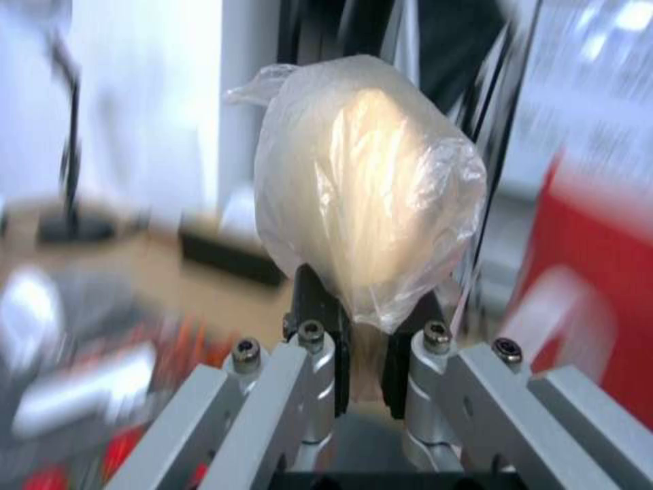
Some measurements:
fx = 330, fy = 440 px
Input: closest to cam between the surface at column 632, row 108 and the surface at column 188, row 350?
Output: The surface at column 188, row 350.
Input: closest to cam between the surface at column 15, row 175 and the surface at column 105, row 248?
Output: The surface at column 105, row 248.
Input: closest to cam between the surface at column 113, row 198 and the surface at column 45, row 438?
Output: The surface at column 45, row 438.
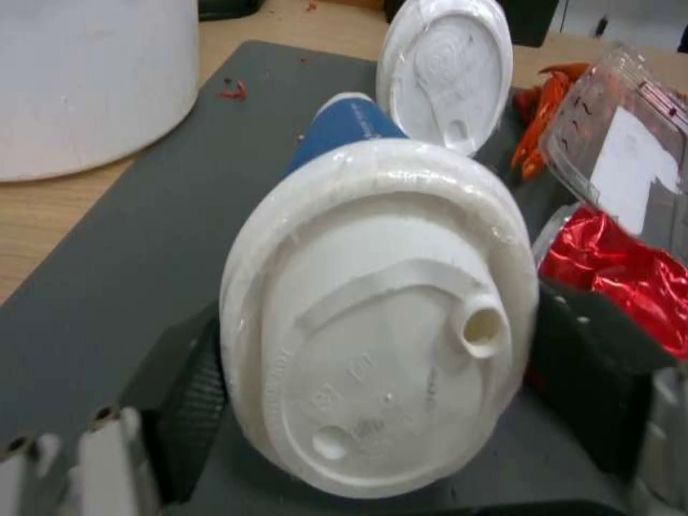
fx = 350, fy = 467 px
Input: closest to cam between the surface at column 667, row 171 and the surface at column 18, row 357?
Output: The surface at column 18, row 357.
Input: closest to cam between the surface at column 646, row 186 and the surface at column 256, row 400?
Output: The surface at column 256, row 400.
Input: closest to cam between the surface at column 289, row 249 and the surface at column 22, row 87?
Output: The surface at column 289, row 249.
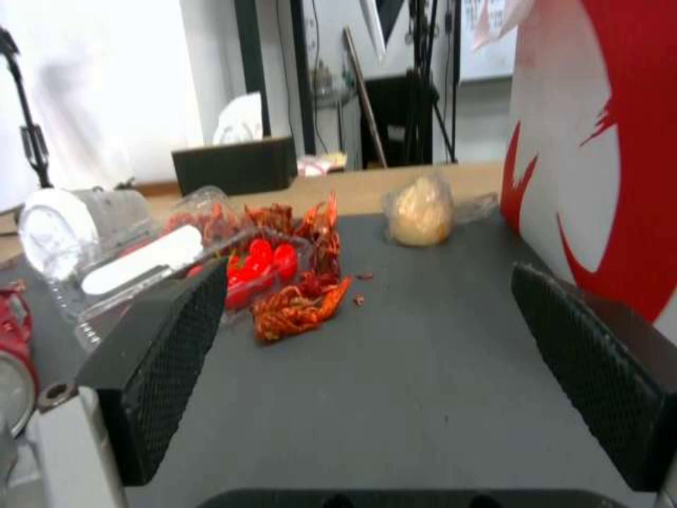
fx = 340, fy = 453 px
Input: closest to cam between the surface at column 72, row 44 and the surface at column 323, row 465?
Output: The surface at column 323, row 465.
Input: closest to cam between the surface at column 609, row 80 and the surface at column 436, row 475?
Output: The surface at column 436, row 475.
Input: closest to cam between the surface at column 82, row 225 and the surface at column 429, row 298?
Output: The surface at column 429, row 298.
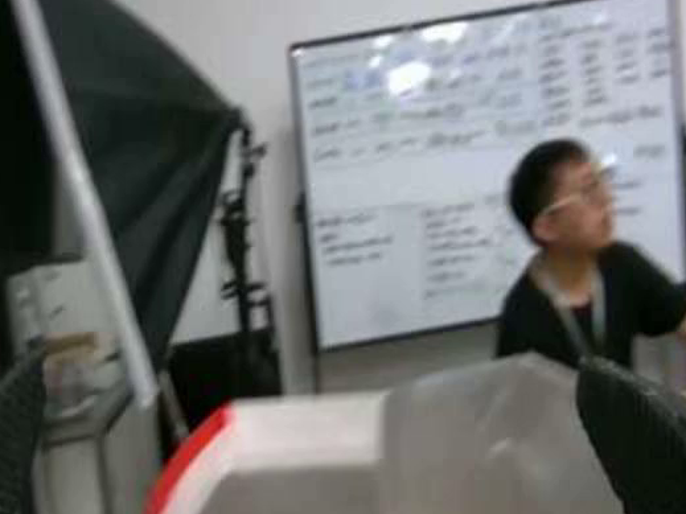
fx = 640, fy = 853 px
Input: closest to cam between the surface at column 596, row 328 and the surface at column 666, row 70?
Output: The surface at column 596, row 328.
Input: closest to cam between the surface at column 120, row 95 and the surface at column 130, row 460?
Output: The surface at column 120, row 95.
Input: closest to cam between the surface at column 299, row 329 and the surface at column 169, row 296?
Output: The surface at column 169, row 296.
